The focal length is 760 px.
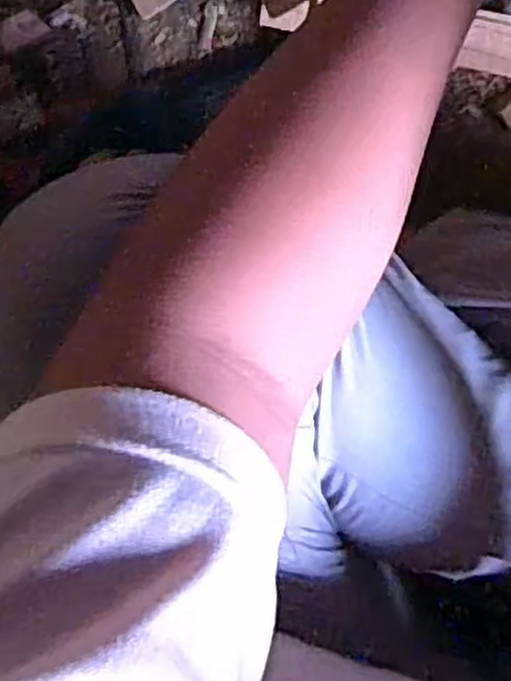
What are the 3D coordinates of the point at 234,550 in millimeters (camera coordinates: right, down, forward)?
(-7, 59, 236)

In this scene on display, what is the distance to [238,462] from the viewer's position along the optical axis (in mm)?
242

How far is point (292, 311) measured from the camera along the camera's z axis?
27.1 cm

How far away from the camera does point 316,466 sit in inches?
14.65

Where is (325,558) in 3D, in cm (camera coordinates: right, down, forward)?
(3.2, 10.1, 39.7)

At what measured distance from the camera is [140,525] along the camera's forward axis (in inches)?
8.51

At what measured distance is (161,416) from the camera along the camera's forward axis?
233 millimetres

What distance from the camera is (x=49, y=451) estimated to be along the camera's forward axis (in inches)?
8.82

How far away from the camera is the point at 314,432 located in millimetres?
362

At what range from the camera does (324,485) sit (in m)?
0.38

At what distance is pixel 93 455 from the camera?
224 mm

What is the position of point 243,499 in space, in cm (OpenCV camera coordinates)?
(-0.5, 4.5, 24.0)
